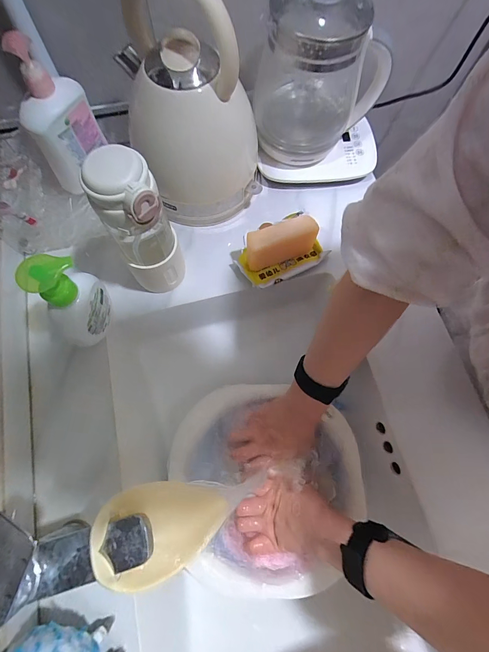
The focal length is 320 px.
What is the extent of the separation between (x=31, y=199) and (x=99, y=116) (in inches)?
8.45

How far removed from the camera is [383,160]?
81.6 cm

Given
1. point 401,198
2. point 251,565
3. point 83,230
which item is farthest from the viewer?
point 83,230

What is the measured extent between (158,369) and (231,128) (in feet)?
1.255

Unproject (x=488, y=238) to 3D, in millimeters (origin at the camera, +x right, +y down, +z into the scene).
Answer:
(165, -60, 217)

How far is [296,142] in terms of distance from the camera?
1.633 feet

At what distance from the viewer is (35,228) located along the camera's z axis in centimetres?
48.6

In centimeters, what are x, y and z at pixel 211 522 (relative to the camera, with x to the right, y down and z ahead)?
(-3.5, 20.3, 33.1)

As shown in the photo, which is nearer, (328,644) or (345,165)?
(328,644)

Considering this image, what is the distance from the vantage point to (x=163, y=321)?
0.503 metres

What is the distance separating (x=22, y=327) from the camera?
1.453 ft

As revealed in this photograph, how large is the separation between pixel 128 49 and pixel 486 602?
0.675 m

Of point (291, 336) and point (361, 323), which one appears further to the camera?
point (291, 336)

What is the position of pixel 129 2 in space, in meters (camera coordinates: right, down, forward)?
(-0.124, -0.350, 0.347)

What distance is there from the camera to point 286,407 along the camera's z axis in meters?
0.447

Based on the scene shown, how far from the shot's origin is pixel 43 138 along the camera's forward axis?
0.427 meters

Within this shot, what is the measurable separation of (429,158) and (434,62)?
1.904ft

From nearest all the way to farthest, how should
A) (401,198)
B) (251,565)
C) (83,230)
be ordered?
(401,198)
(251,565)
(83,230)

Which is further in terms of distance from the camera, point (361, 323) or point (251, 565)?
point (251, 565)

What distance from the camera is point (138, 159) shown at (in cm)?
31.0

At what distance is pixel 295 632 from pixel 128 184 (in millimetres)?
597

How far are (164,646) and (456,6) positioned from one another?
3.368 ft

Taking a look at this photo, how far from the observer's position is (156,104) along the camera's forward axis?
1.246 ft
